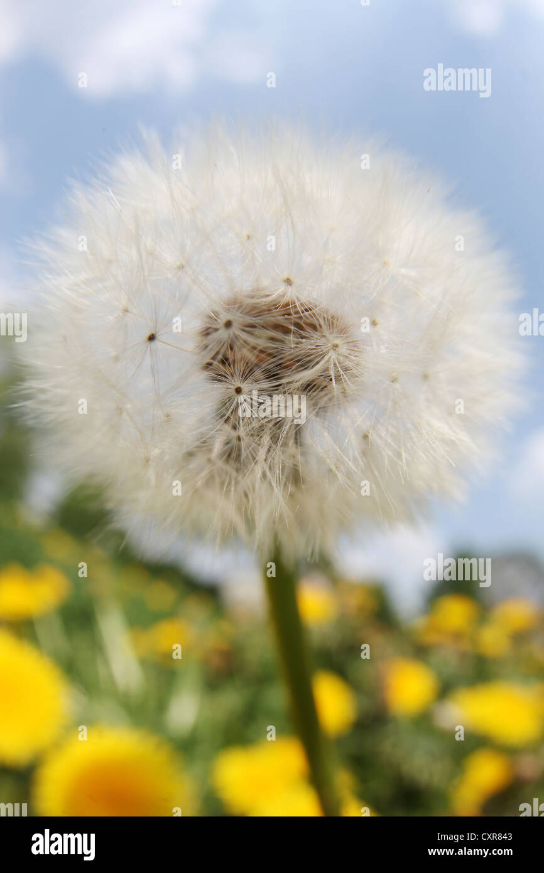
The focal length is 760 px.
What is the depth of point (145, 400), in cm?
6.9
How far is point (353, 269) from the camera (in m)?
0.07
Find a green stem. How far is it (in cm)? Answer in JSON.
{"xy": [301, 681], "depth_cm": 7.5}
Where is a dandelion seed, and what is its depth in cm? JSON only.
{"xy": [271, 340], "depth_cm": 6.7}
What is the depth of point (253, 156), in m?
0.07
